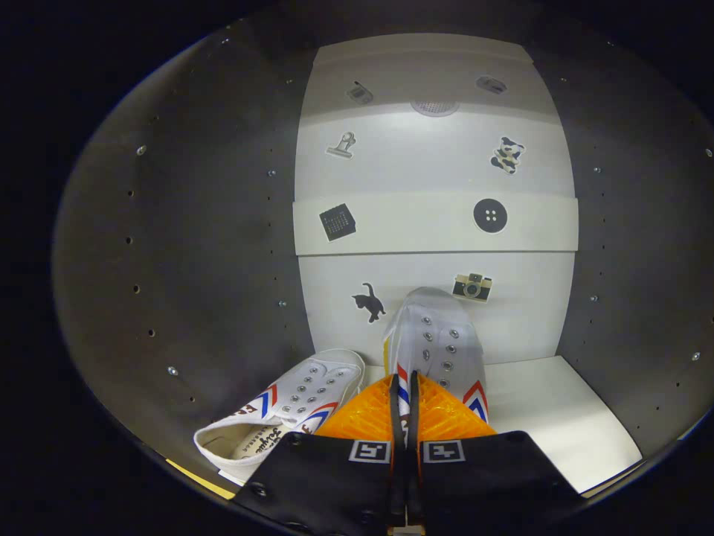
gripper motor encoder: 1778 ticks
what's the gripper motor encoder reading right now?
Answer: the gripper motor encoder reads 1778 ticks.
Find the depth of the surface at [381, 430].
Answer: 7.9 cm from the camera.
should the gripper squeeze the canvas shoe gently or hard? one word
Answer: gently
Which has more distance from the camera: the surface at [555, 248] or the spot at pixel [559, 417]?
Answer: The surface at [555, 248] is further.
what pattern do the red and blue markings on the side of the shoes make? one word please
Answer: chevrons
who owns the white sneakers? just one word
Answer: unknown
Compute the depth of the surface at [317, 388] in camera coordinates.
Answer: Roughly 19.9 cm from the viewpoint.
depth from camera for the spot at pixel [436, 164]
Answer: Looks like 23.8 cm.
